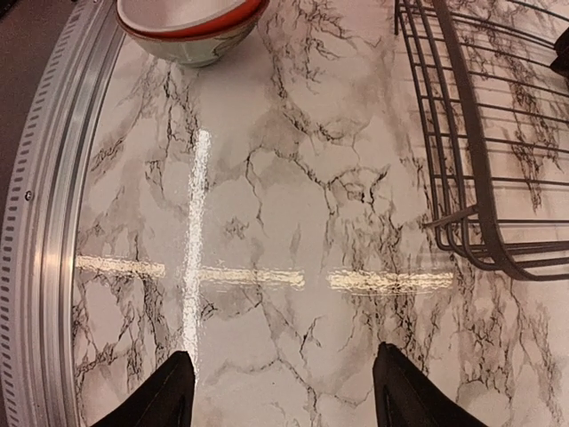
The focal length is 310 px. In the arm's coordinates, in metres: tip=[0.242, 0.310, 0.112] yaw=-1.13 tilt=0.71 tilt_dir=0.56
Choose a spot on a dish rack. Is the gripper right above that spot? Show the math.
Dish rack: at (471, 122)
Going straight down, the gripper lands at: (296, 326)
Offset right in the image ≈ 0.068 m
Offset up in the image ≈ 0.079 m
Image right, in the arm's axes = (cos(yaw), sin(yaw)) = (cos(-1.13), sin(-1.13)) = (0.427, -0.904)
Image up, in the arm's axes = (-sin(yaw), cos(yaw)) = (0.904, 0.427)
Move = offset right × image right + offset up × image up = 0.068 × (0.427, -0.904) + 0.079 × (0.904, 0.427) = (0.100, -0.028) m
Goal = tip + move = (0.242, 0.310) + (0.100, -0.028) = (0.342, 0.282) m
Length of the move = √(0.100² + (-0.028)²) = 0.104 m
Lined up (within 0.02 m)? 0.104 ≥ 0.02, so no
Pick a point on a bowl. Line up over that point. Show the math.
Bowl: at (155, 18)
Going straight down, the gripper lands at: (296, 326)
Offset right in the image ≈ -0.099 m
Offset up in the image ≈ 0.216 m
Image right, in the arm's axes = (cos(yaw), sin(yaw)) = (cos(-1.13), sin(-1.13)) = (0.427, -0.904)
Image up, in the arm's axes = (-sin(yaw), cos(yaw)) = (0.904, 0.427)
Move = offset right × image right + offset up × image up = -0.099 × (0.427, -0.904) + 0.216 × (0.904, 0.427) = (0.153, 0.182) m
Goal = tip + move = (0.242, 0.310) + (0.153, 0.182) = (0.395, 0.492) m
Length of the move = √(0.153² + 0.182²) = 0.238 m
Already lined up (within 0.02 m)? 0.238 ≥ 0.02, so no
